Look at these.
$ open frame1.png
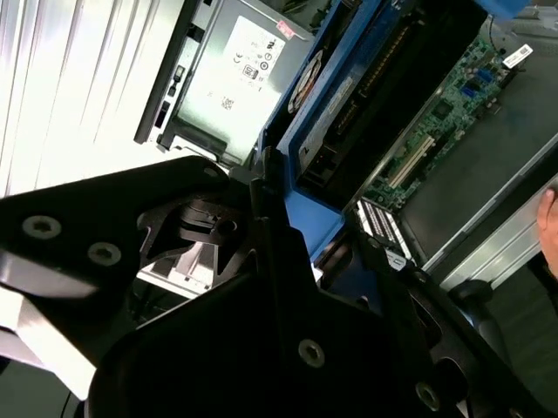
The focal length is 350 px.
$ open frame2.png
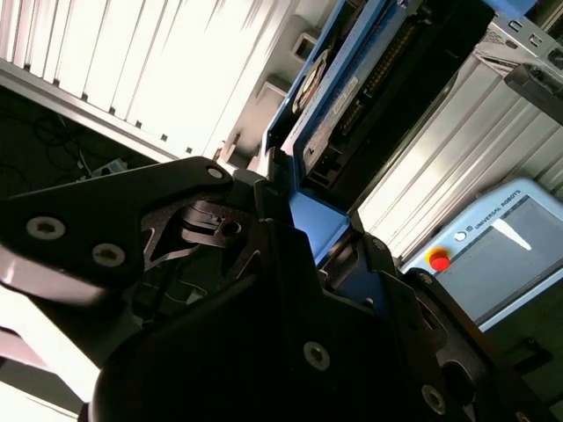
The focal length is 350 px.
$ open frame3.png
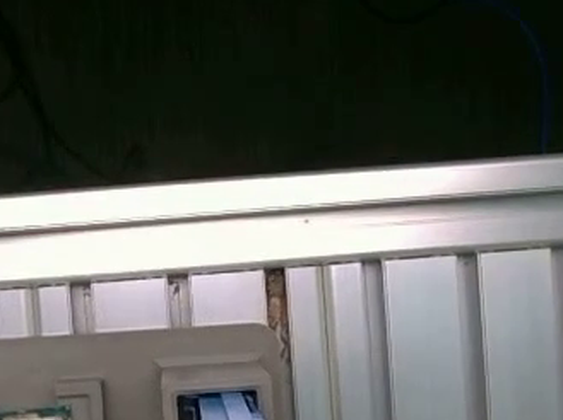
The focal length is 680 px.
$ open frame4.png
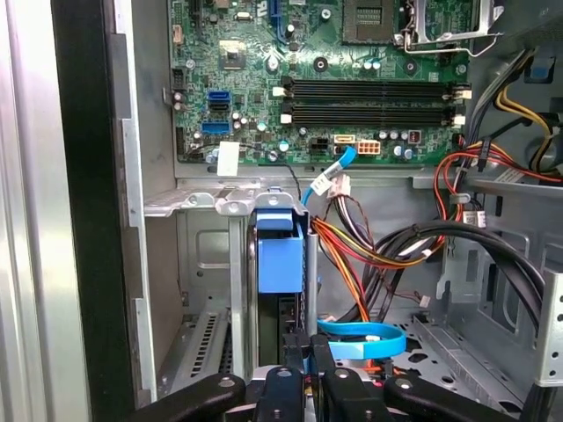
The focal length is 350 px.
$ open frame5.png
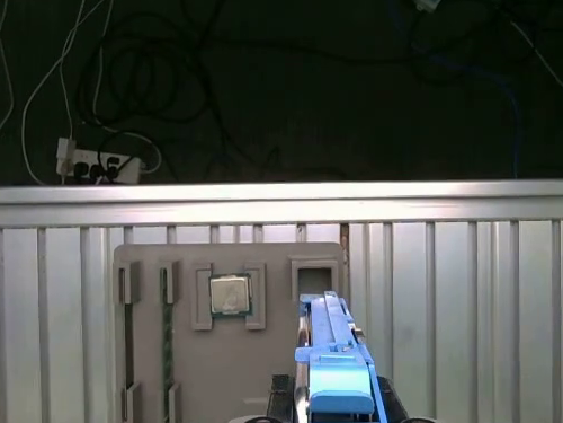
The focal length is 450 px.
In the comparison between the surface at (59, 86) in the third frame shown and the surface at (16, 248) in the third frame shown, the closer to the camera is the surface at (16, 248) in the third frame shown.
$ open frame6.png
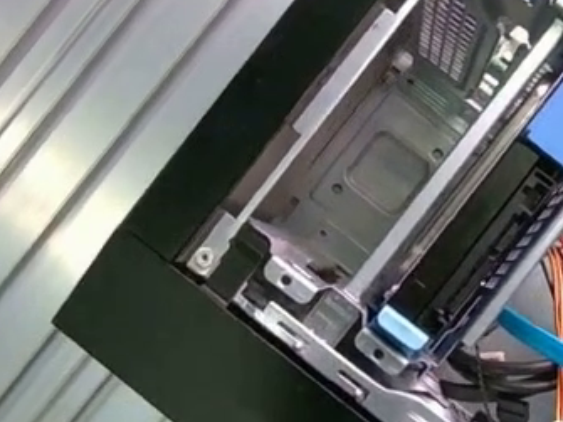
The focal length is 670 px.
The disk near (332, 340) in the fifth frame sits 0.163 m from the camera.
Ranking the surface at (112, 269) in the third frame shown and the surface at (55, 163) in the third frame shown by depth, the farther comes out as the surface at (55, 163) in the third frame shown.
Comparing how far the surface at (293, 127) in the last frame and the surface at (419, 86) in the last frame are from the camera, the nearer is the surface at (293, 127) in the last frame.
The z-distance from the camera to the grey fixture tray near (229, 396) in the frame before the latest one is 0.405 m.
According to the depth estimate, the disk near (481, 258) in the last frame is 0.202 m from the camera.
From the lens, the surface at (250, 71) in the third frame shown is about 1.142 m away.
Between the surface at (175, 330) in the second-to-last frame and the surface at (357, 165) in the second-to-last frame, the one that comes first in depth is the surface at (175, 330) in the second-to-last frame.
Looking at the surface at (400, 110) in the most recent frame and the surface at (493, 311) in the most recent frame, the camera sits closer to the surface at (493, 311) in the most recent frame.
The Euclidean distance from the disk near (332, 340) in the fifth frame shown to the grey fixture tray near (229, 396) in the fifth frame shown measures 0.279 m.
